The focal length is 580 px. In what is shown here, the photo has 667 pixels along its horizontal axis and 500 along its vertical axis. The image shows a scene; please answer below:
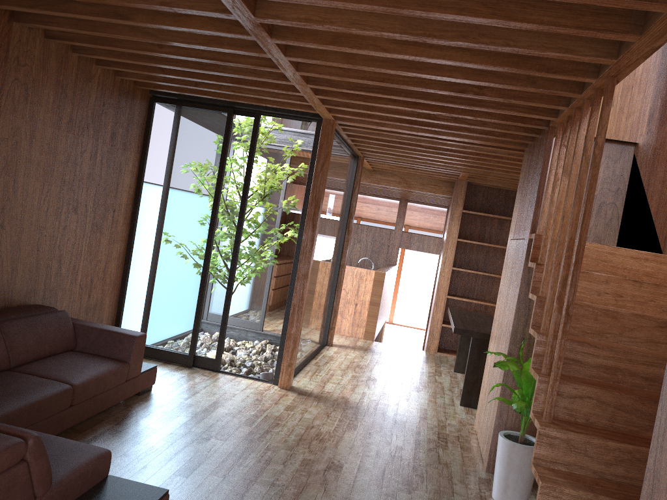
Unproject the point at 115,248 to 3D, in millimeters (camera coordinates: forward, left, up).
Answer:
(4921, 1937, 42)

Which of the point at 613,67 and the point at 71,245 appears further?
the point at 71,245

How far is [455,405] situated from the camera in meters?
5.29

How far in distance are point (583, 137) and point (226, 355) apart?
4295 millimetres

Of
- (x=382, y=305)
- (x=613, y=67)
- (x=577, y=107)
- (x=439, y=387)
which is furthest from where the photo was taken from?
(x=382, y=305)

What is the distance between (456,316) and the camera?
600cm

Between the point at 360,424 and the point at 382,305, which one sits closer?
the point at 360,424

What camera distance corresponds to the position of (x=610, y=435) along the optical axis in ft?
8.55

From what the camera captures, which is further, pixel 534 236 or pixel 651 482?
pixel 534 236

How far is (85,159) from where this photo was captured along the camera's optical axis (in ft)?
14.1

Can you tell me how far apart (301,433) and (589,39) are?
9.59 feet

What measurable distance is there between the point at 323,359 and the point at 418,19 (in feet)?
14.1

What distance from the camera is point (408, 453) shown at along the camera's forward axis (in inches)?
154

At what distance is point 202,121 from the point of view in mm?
4988

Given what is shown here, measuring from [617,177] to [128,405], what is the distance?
4031 mm

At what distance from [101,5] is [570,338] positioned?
9.81 ft

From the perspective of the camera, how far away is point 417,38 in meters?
2.51

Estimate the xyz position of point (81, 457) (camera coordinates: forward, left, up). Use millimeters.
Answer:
(2382, 1080, -842)

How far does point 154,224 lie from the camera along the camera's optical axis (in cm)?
507

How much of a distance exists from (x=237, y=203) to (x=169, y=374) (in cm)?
154

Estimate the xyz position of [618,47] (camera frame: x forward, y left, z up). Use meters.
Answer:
(2.37, -1.13, 0.84)

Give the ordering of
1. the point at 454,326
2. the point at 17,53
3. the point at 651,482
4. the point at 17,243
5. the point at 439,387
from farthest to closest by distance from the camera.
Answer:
the point at 439,387 → the point at 454,326 → the point at 17,243 → the point at 17,53 → the point at 651,482

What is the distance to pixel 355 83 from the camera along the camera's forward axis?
3.66 metres
